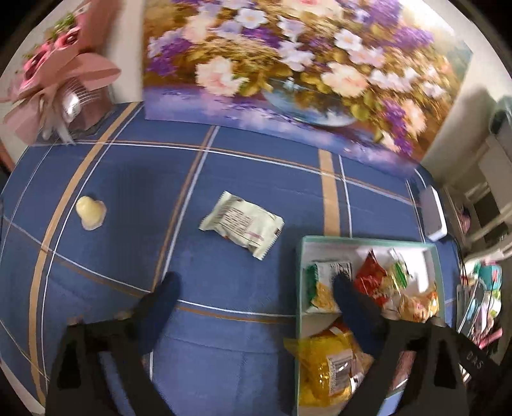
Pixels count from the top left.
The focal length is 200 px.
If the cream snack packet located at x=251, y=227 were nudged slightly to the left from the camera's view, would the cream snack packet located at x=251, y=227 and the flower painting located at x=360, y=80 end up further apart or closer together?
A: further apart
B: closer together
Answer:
A
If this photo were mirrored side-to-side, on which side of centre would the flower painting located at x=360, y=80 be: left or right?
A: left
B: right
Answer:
A
